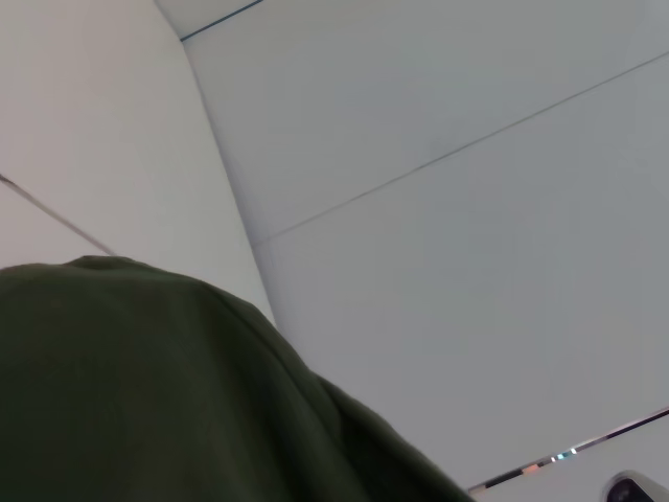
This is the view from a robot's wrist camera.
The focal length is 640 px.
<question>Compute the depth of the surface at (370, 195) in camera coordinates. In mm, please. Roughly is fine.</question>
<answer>772</answer>
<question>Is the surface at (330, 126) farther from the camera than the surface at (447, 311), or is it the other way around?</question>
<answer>surface at (330, 126)</answer>
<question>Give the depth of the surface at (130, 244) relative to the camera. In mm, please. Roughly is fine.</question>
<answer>443</answer>
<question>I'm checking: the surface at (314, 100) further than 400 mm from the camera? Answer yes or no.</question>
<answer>yes</answer>
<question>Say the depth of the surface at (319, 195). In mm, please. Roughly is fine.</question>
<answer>793</answer>
